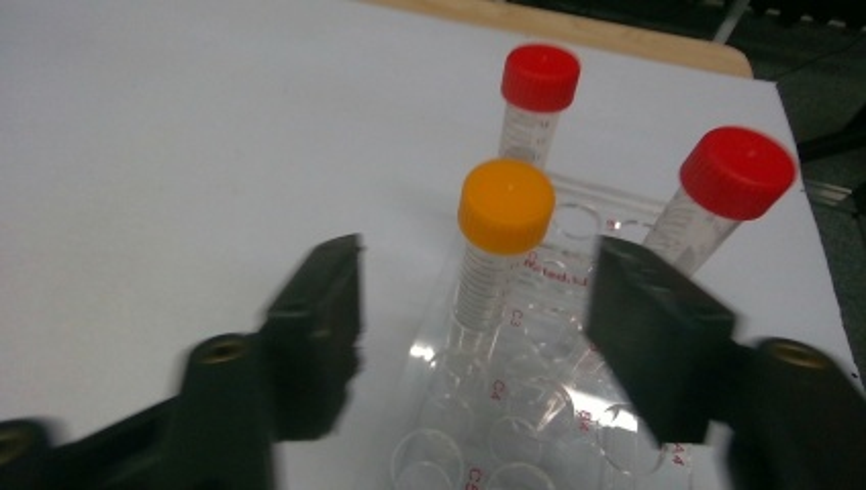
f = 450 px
<question>Estimate the red cap @ (542, 68)'s real width, not how big it looks in the image. In cm, please.</question>
<answer>1.8</answer>
<question>Find the distance between the red cap @ (542, 68) and the camera. In cm, please.</question>
<answer>11.7</answer>
